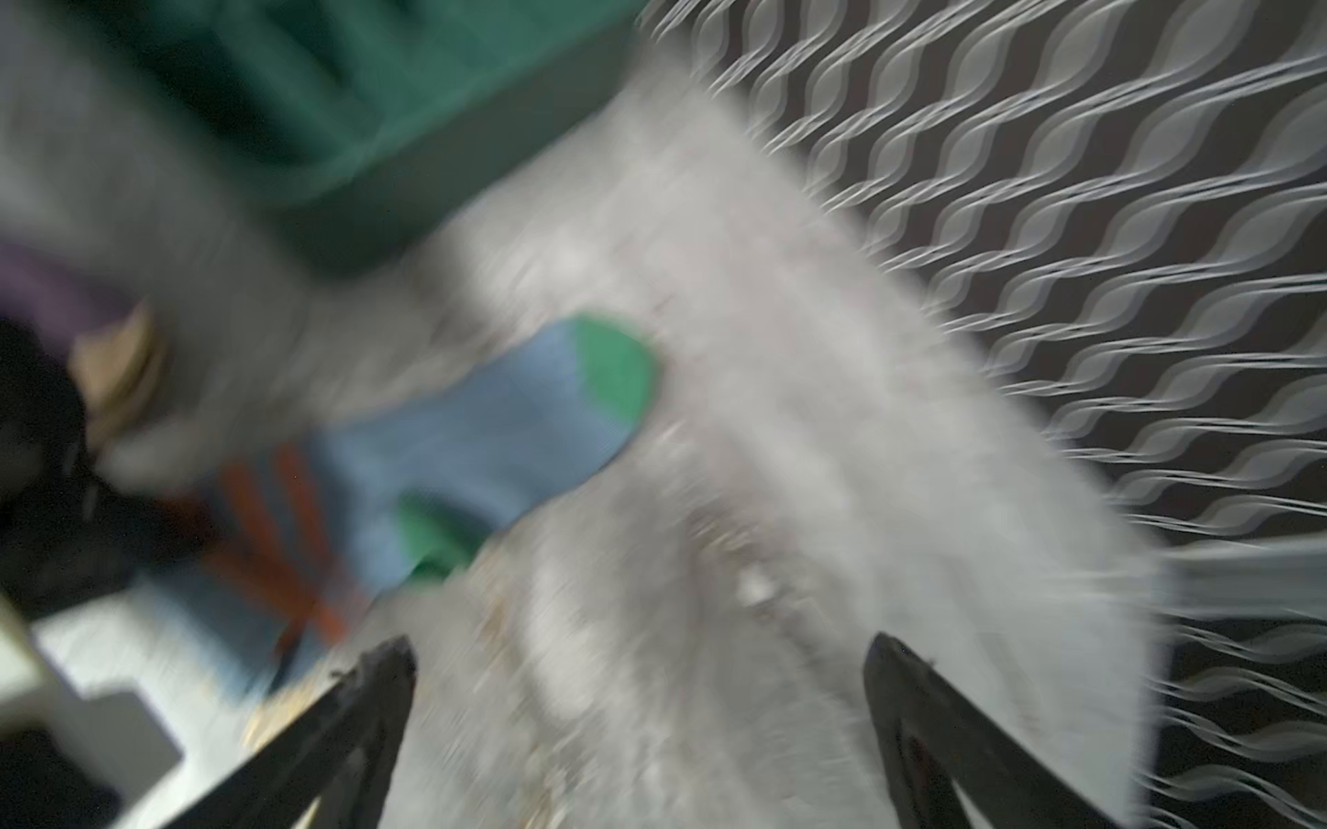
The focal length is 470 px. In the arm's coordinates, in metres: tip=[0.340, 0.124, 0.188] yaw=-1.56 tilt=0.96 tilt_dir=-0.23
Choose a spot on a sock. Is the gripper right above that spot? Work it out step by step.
Sock: at (375, 502)
Going straight down, the gripper lands at: (529, 657)
Offset right in the image ≈ -0.084 m
Offset up in the image ≈ 0.067 m
Image right, in the arm's axes = (cos(yaw), sin(yaw)) = (cos(-1.56), sin(-1.56)) = (0.011, -1.000)
Image up, in the arm's axes = (-sin(yaw), cos(yaw)) = (1.000, 0.011)
Move = offset right × image right + offset up × image up = -0.084 × (0.011, -1.000) + 0.067 × (1.000, 0.011) = (0.066, 0.085) m
Target = tip + move = (0.340, 0.124) + (0.066, 0.085) = (0.406, 0.209) m
Length of the move = √(0.066² + 0.085²) = 0.108 m
Lined up (within 0.02 m)? 0.108 ≥ 0.02, so no
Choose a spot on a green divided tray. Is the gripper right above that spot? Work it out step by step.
Green divided tray: at (251, 70)
Going straight down, the gripper lands at: (529, 657)
Offset right in the image ≈ -0.176 m
Offset up in the image ≈ 0.258 m
Image right, in the arm's axes = (cos(yaw), sin(yaw)) = (cos(-1.56), sin(-1.56)) = (0.011, -1.000)
Image up, in the arm's axes = (-sin(yaw), cos(yaw)) = (1.000, 0.011)
Move = offset right × image right + offset up × image up = -0.176 × (0.011, -1.000) + 0.258 × (1.000, 0.011) = (0.256, 0.179) m
Target = tip + move = (0.340, 0.124) + (0.256, 0.179) = (0.596, 0.303) m
Length of the move = √(0.256² + 0.179²) = 0.312 m
Lined up (within 0.02 m)? 0.312 ≥ 0.02, so no
